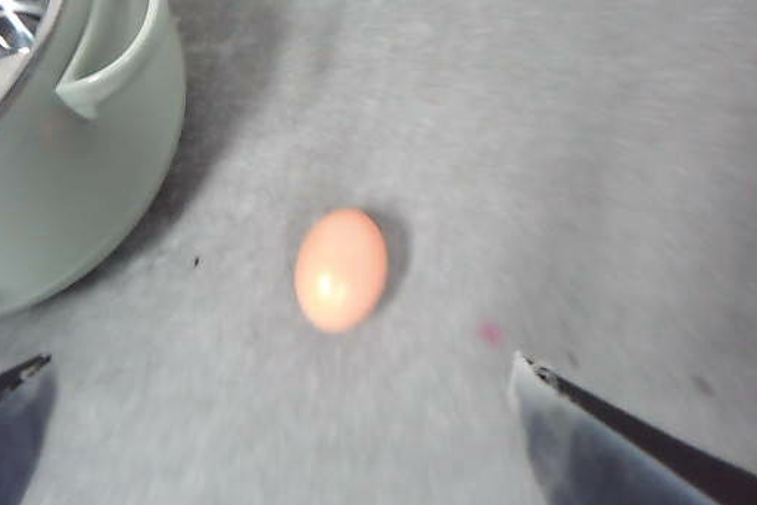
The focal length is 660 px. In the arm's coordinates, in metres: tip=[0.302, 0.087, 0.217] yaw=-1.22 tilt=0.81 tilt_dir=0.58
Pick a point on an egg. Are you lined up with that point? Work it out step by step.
Egg: pixel (339, 270)
Spot straight below the gripper: (399, 482)
Error right in the picture: about -0.019 m
Error up in the picture: about 0.088 m
Picture right, in the arm's axes = (cos(yaw), sin(yaw)) = (cos(-1.22), sin(-1.22)) = (0.344, -0.939)
Picture up, in the arm's axes = (-sin(yaw), cos(yaw)) = (0.939, 0.344)
Move = error right * picture right + error up * picture up = -0.019 * (0.344, -0.939) + 0.088 * (0.939, 0.344) = (0.076, 0.048) m
Goal = tip + move = (0.302, 0.087) + (0.076, 0.048) = (0.378, 0.135) m
Length of the move = sqrt(0.076^2 + 0.048^2) = 0.090 m
Lined up (within 0.02 m)? 0.090 >= 0.02, so no
